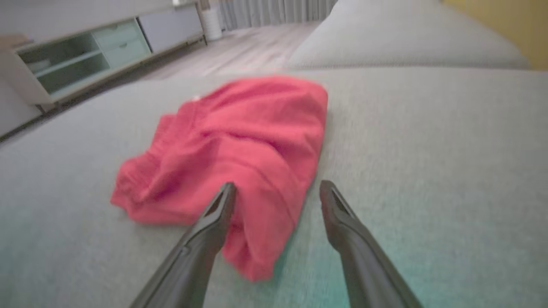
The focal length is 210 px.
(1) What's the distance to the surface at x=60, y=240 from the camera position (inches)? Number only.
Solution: 6.8
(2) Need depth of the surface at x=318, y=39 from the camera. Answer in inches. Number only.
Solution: 23.9
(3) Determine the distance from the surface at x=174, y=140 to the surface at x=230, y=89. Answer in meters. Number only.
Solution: 0.070
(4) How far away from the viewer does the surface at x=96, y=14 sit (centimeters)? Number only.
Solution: 176.3
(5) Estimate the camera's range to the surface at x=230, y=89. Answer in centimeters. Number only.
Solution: 19.9
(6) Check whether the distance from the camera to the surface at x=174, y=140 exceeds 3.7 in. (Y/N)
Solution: Y
